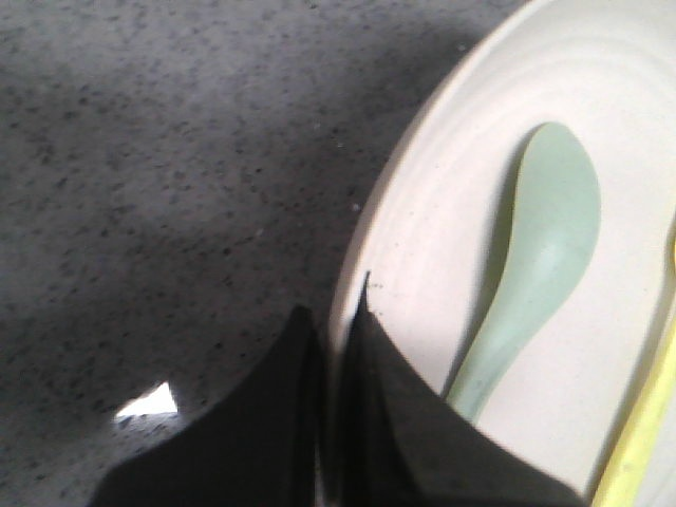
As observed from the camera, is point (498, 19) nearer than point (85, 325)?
No

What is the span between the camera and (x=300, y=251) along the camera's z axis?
0.21m

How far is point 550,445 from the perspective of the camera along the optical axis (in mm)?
204

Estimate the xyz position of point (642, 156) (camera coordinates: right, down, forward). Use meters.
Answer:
(0.118, -0.028, 0.203)

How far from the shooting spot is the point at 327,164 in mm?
217

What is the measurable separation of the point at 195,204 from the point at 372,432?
134 mm

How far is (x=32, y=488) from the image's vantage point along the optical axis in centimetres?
15.9

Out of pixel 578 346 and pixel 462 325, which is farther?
pixel 578 346

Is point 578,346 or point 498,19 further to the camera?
point 498,19

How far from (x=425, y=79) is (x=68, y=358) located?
18.7cm

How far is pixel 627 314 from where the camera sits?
0.710 feet

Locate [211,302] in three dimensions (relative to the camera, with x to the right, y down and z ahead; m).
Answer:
(-0.046, 0.026, 0.189)

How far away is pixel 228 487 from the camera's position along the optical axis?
0.05 meters

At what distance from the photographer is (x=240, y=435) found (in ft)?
0.22

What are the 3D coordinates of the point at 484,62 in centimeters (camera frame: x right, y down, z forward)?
(3.9, -4.5, 13.9)

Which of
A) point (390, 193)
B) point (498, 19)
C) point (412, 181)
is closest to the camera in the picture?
point (390, 193)

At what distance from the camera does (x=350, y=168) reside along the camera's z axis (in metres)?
0.22

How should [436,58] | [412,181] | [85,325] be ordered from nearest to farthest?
[412,181]
[85,325]
[436,58]

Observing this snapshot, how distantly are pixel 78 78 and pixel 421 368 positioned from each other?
0.15 meters

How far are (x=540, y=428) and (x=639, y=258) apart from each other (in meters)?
0.08

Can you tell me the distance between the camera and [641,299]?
0.719 feet

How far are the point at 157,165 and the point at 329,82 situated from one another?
80 millimetres
